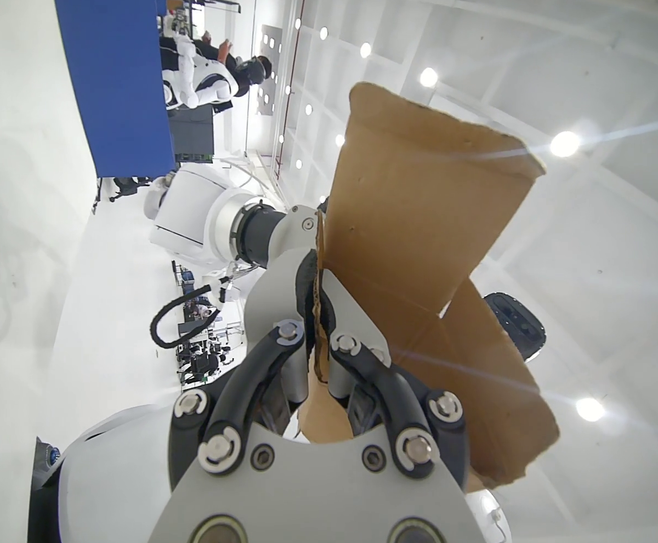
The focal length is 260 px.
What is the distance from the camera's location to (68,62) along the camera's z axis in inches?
26.01

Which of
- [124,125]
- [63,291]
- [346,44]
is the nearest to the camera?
[63,291]

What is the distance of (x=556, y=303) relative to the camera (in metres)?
3.646

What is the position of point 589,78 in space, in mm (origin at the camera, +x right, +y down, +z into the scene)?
(2863, -2118, 2675)

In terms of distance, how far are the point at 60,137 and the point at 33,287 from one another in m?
0.234

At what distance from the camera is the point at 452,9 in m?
3.591

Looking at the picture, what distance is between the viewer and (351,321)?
10.0cm

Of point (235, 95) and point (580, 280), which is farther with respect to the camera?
point (580, 280)

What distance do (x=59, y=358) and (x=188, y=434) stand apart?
2483 millimetres

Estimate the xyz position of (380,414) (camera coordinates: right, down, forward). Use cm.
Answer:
(1.4, 3.9, 7.1)

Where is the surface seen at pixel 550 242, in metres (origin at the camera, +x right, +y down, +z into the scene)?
(2.997, -0.392, 3.542)

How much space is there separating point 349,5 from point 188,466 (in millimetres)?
7127

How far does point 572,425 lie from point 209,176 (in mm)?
5672

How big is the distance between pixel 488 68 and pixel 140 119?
446.9 centimetres

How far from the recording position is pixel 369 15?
15.212 feet

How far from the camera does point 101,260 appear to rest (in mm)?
2438

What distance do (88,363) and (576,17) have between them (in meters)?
5.922

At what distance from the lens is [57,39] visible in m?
0.316

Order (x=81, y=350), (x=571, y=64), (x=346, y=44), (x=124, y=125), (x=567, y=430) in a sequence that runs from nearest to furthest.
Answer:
(x=124, y=125) < (x=81, y=350) < (x=571, y=64) < (x=567, y=430) < (x=346, y=44)

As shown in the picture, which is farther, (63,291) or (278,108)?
(278,108)

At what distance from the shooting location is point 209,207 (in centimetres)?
25.8

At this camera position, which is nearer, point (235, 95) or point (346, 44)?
point (235, 95)

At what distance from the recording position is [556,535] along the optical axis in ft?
13.039
